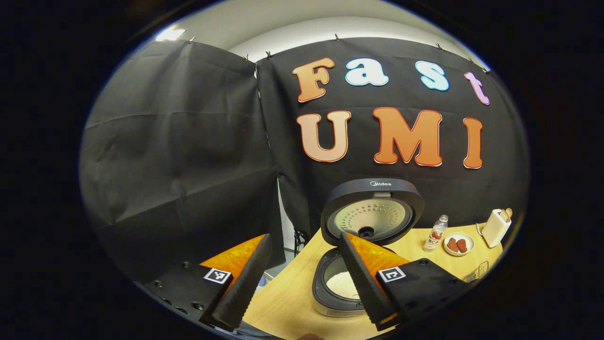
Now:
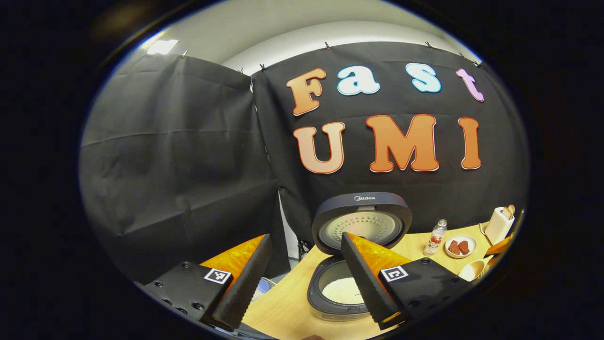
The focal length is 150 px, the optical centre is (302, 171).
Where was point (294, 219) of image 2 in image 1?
[292, 208]
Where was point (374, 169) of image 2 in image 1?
[378, 160]
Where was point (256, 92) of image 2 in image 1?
[260, 78]
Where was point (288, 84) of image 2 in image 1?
[294, 71]
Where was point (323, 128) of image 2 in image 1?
[329, 116]
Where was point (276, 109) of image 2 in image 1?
[280, 96]
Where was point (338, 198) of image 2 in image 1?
[350, 183]
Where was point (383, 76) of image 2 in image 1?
[392, 70]
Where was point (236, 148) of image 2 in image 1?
[237, 132]
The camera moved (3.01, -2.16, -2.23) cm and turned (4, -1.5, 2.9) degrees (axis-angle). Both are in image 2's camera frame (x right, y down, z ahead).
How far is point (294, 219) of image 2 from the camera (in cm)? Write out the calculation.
In image 1: (292, 208)
Lens distortion: too large to triangulate
Depth ≈ 110.5 cm
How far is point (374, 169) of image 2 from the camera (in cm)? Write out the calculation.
In image 1: (378, 160)
Lens distortion: too large to triangulate
Depth ≈ 67.8 cm
